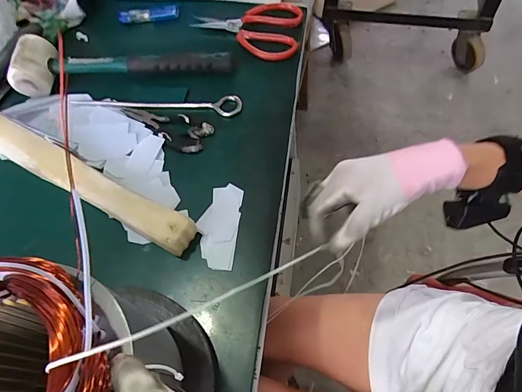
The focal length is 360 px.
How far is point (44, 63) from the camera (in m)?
0.454
